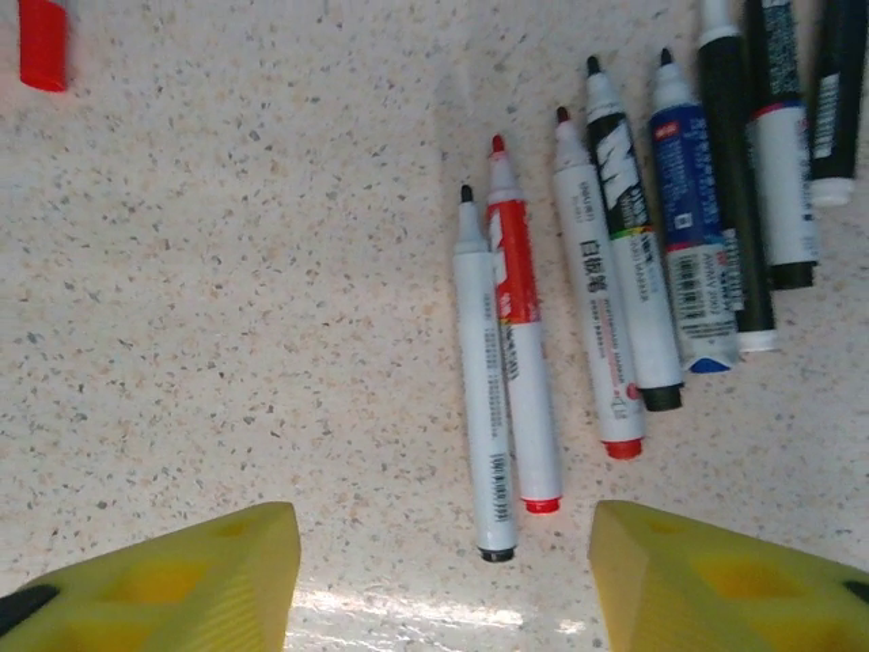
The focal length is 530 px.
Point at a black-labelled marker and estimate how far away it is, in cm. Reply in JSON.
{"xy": [725, 87], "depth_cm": 19.0}
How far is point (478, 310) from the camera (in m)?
0.19
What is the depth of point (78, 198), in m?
0.22
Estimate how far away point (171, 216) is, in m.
0.21
